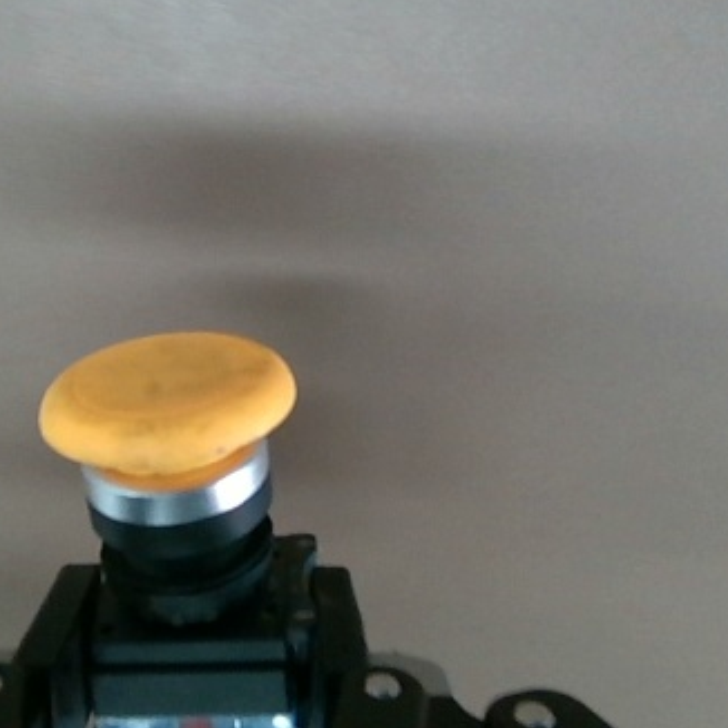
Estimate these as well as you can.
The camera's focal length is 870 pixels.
Q1. What's the grasp width for the orange-yellow button?
A1. 3.7 cm

Q2. Looking at this photo, what's the depth of the orange-yellow button?
A2. 12.7 cm

